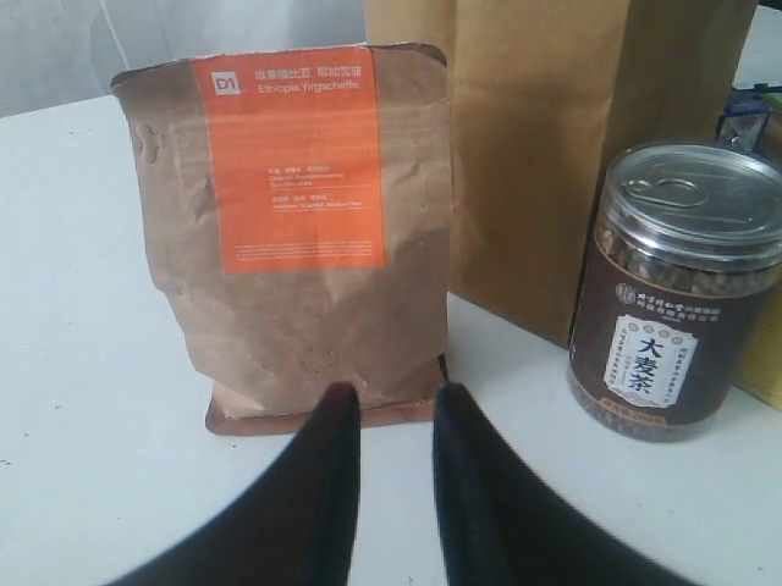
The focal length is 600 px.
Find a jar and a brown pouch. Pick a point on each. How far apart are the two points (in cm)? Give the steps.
Jar: at (682, 274), depth: about 22.6 cm
Brown pouch: at (295, 167), depth: about 23.6 cm
Offset across the image: about 15.2 cm
Depth offset = 23.6 - 22.6 = 1.0 cm
Total distance = sqrt(offset across the image^2 + depth offset^2) = sqrt(15.2^2 + 1.0^2) = 15.2 cm
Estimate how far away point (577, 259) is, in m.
0.30
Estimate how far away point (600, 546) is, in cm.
6.7
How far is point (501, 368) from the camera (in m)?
0.33
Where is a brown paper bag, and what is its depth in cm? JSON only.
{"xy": [563, 84], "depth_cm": 25.2}
